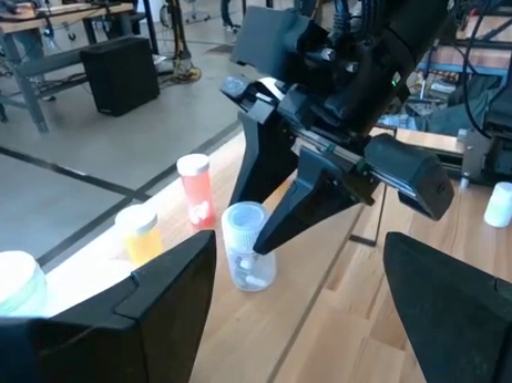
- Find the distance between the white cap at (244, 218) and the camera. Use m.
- approx. 0.240 m
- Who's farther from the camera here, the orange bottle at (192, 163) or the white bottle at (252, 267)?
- the orange bottle
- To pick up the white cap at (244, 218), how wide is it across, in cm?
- approx. 2.6 cm
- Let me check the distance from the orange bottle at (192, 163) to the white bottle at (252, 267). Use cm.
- approx. 10.9 cm
